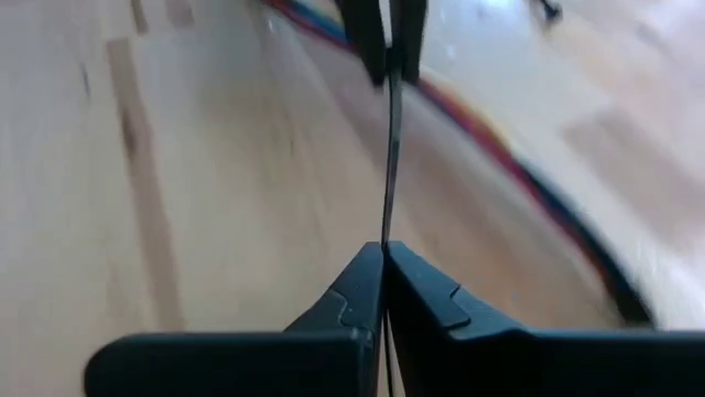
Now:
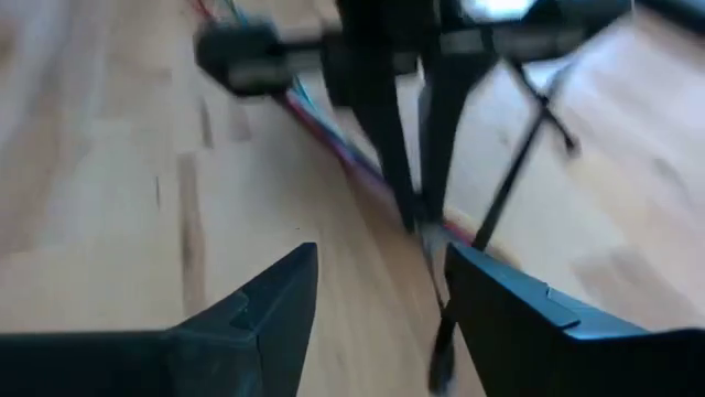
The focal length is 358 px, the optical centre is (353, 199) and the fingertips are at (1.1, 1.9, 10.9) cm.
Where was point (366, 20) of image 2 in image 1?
out of view
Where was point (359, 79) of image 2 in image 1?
out of view
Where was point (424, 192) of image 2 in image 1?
[397, 44]
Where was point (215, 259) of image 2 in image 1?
[164, 144]
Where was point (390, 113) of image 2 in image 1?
out of view
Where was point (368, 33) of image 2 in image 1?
out of view
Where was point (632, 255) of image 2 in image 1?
[617, 116]
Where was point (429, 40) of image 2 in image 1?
out of view
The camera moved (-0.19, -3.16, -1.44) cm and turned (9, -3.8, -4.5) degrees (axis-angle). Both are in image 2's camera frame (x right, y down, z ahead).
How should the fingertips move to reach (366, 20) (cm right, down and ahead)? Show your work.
Match in image 1: out of view, so can't triangulate
Depth ≈ 14.7 cm
Right of the camera = (x − centre x) × depth / focal length = (366 − 353) × 14.7 / 358 = 0.5 cm
Down from the camera = (y − centre y) × depth / focal length = (20 − 199) × 14.7 / 358 = -7.3 cm
From the fingertips = (right, down, depth) − fingertips = (0.5, -7.3, 14.7) − (1.1, 1.9, 10.9) = (-0.6, -9.2, 3.8) cm
If I closed now, would that point be between the fingertips? no
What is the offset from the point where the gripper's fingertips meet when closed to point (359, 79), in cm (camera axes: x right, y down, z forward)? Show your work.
Match in image 1: out of view, so can't triangulate
Depth ≈ 14.8 cm
Right of the camera = (x − centre x) × depth / focal length = (359 − 353) × 14.8 / 358 = 0.2 cm
Down from the camera = (y − centre y) × depth / focal length = (79 − 199) × 14.8 / 358 = -5.0 cm
From the fingertips = (right, down, depth) − fingertips = (0.2, -5.0, 14.8) − (1.1, 1.9, 10.9) = (-0.9, -6.9, 3.9) cm
If I closed now, would that point be between the fingertips? no
